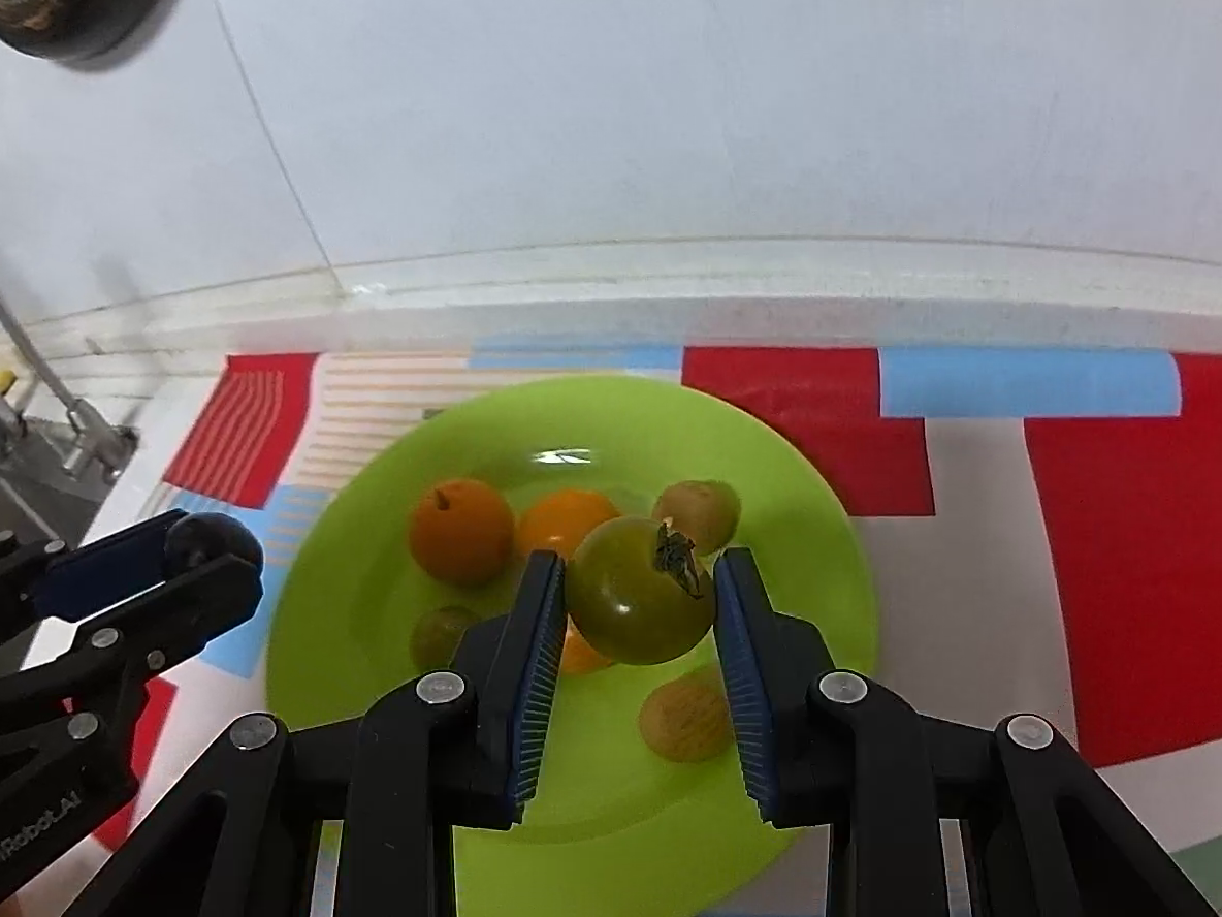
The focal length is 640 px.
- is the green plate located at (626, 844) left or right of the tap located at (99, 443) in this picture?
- Right.
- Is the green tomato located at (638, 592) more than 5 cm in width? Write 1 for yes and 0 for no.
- 0
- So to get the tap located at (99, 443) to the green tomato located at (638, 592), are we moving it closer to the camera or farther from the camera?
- Closer.
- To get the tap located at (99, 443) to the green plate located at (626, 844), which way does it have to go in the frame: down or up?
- Down.
